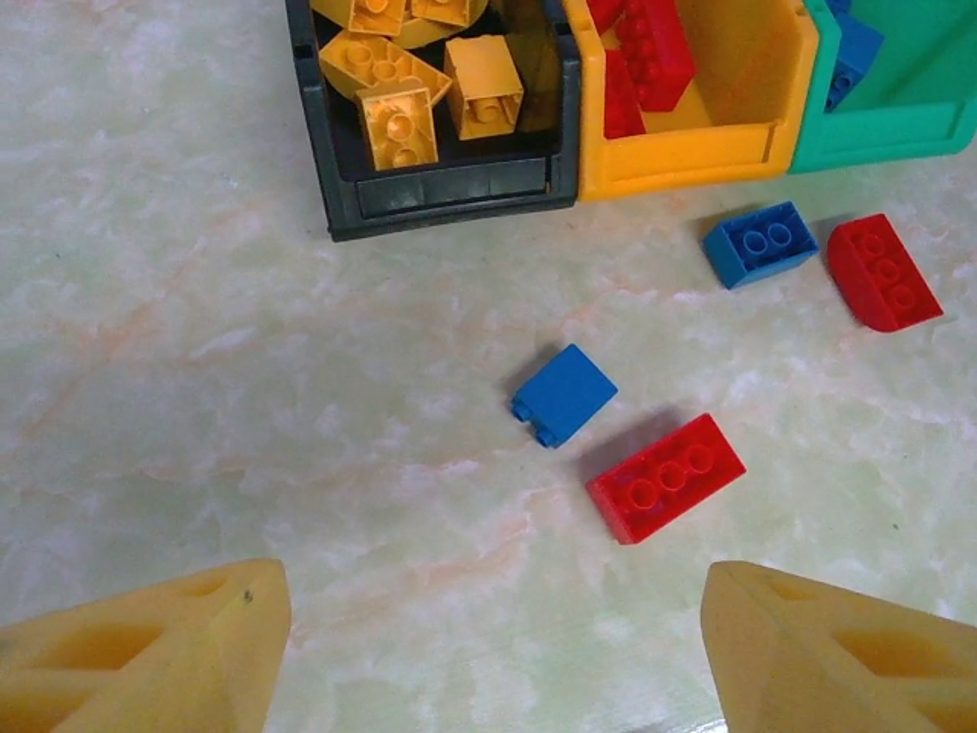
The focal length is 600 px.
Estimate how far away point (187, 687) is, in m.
0.065
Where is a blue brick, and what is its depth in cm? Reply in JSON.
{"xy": [568, 390], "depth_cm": 27.8}
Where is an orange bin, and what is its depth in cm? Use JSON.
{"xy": [741, 100], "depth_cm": 33.0}
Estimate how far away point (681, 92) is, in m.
0.341
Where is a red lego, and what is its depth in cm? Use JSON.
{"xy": [690, 464], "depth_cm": 27.1}
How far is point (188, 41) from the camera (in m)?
0.327
